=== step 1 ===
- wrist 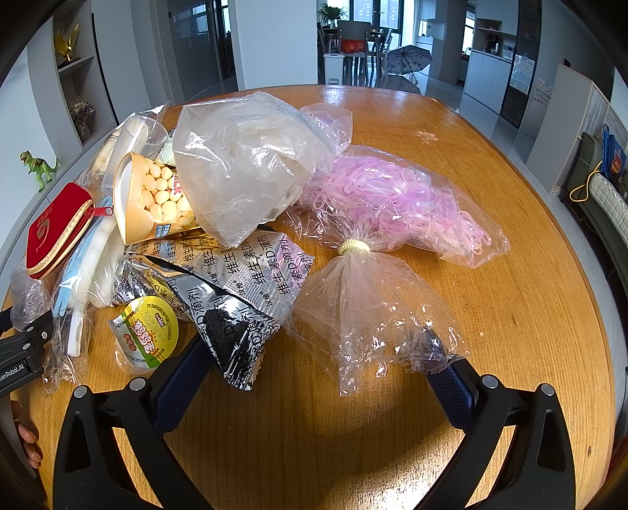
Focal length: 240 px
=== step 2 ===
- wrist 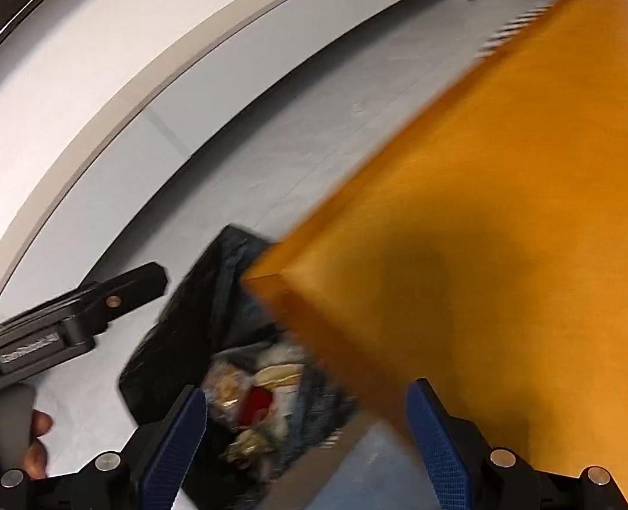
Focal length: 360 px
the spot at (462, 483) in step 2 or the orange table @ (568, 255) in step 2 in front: spot at (462, 483) in step 2
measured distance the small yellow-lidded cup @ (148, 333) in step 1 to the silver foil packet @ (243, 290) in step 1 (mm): 56
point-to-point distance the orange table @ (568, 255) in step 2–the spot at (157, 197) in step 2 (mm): 1178
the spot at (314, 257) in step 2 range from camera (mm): 184
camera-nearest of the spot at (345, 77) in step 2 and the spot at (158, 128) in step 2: spot at (158, 128) in step 2
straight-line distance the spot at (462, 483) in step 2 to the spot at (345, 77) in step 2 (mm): 1155
